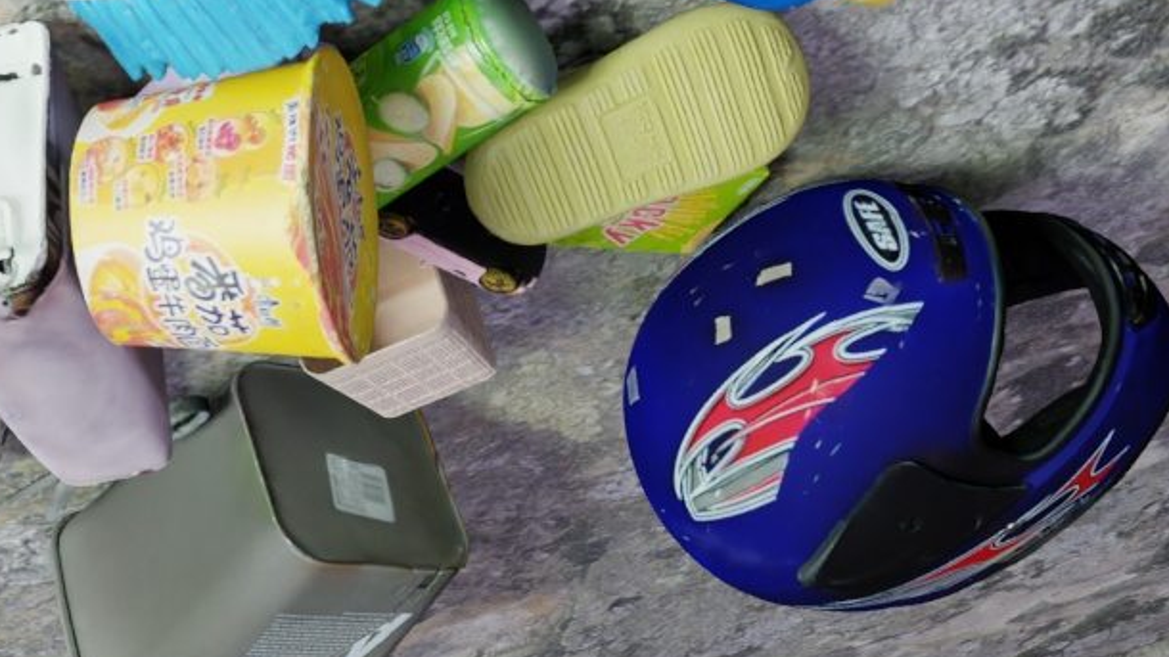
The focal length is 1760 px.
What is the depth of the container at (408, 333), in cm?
101.1
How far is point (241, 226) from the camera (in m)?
0.716
